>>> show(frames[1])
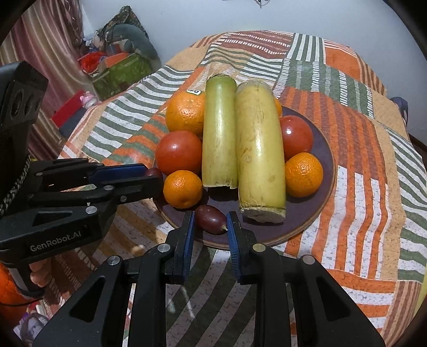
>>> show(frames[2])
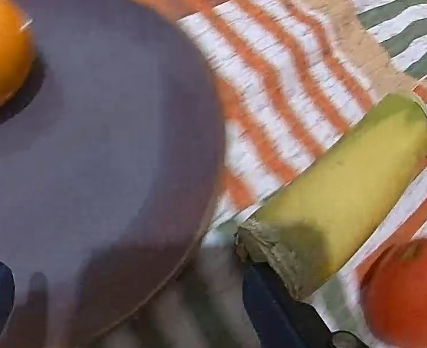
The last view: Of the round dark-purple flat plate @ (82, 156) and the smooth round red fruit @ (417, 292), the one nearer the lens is the smooth round red fruit.
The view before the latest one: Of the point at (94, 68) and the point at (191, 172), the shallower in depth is the point at (191, 172).
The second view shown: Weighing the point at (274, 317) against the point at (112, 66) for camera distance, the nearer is the point at (274, 317).
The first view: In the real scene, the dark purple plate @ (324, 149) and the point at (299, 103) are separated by 11.7 centimeters, point to point.
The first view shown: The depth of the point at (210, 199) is 15.1 centimeters.
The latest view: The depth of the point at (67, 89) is 16.6 centimeters.
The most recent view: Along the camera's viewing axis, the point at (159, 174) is 14.7 centimeters out.
